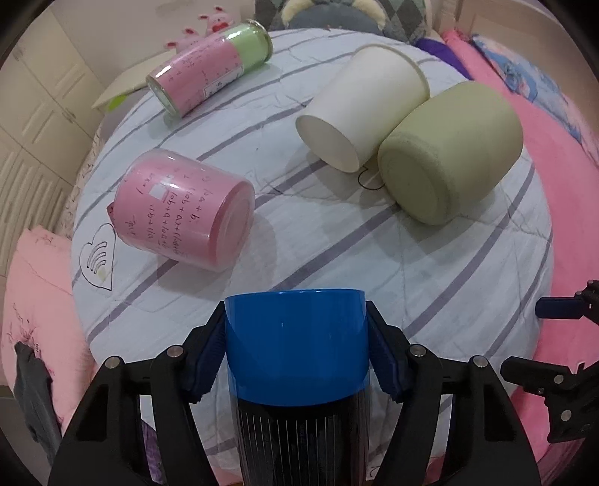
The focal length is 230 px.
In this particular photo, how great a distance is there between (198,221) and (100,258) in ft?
0.484

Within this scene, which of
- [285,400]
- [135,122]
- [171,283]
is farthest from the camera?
[135,122]

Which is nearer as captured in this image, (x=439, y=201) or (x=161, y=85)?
(x=439, y=201)

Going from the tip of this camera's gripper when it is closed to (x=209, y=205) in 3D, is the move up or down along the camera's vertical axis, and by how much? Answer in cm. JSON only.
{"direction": "up", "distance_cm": 5.3}

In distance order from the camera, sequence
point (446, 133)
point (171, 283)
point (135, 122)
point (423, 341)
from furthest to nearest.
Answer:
point (135, 122) → point (171, 283) → point (423, 341) → point (446, 133)

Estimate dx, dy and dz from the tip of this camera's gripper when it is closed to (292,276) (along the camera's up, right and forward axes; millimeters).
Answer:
(16, -1, 8)

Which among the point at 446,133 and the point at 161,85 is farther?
the point at 161,85

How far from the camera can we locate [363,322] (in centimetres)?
9.0

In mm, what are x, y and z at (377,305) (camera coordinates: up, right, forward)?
(-35, 49, 127)

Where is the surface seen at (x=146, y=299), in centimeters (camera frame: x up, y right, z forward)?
(-3.9, -10.8, 14.1)

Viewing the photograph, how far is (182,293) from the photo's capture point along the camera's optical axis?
140 mm

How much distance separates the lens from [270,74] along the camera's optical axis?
8.16 inches

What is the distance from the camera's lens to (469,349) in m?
0.106

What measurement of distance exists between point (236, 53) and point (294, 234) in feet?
0.656

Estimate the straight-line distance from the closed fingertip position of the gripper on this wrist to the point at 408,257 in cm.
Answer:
7.7

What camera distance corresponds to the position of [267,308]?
0.079 meters

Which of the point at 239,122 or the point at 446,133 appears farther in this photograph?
the point at 239,122

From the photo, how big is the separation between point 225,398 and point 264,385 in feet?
0.239

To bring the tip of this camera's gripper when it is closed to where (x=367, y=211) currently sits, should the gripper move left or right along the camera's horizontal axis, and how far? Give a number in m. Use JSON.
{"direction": "right", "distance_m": 0.048}

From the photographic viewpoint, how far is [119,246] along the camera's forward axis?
0.157 metres

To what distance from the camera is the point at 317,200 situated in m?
0.153

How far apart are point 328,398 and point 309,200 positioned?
0.120m

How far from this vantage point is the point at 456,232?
13.2 centimetres

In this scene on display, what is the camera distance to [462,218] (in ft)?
0.442

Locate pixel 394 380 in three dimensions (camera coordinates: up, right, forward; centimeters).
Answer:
(-4.6, 3.4, 6.4)

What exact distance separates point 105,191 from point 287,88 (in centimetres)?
22.2

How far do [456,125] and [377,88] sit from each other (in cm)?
5.3
